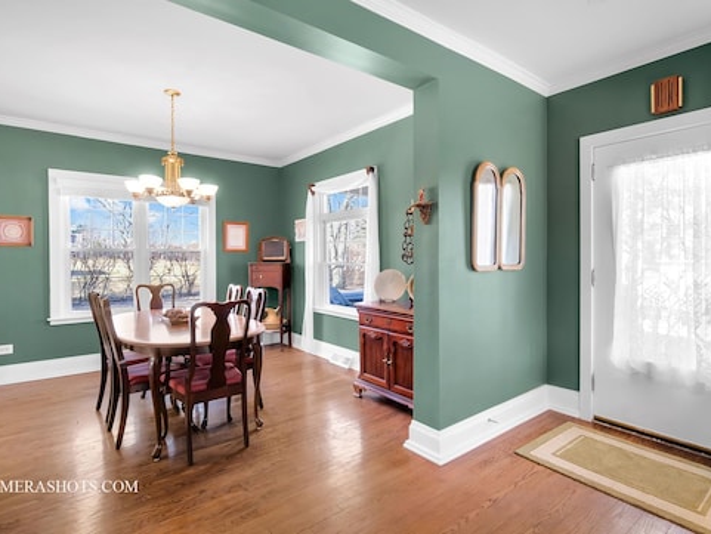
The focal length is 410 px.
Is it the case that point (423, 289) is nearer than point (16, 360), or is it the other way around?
point (423, 289)

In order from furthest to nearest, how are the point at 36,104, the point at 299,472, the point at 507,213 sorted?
1. the point at 36,104
2. the point at 507,213
3. the point at 299,472

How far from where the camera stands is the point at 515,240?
10.4 ft

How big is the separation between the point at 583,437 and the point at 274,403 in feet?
8.10

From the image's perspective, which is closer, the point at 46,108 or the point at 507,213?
the point at 507,213

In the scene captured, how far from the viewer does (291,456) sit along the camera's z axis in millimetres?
2730

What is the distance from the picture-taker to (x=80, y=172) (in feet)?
15.5

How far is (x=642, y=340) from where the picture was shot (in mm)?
2919

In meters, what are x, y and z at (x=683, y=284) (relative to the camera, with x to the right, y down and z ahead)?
(2.18, 0.12, 2.72)

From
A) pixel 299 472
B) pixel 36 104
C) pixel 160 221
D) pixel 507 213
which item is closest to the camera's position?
pixel 299 472

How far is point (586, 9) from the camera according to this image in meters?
2.37

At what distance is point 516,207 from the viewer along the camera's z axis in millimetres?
3158

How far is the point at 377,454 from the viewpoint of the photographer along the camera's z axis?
2.73 m

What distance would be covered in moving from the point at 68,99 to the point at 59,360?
109 inches

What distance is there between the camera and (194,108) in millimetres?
4060

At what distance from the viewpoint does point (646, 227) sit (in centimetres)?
289

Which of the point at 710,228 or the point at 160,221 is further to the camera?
the point at 160,221

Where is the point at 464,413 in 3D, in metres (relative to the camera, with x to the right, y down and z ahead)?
(0.76, 1.01, 2.85)

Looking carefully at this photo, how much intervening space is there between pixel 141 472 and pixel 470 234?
8.49 feet

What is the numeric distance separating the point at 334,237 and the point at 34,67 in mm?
3271

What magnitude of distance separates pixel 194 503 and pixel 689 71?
4.02m

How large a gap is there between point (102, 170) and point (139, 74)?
2.04 m

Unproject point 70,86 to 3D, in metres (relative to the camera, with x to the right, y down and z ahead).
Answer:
(-2.41, -1.53, 3.53)
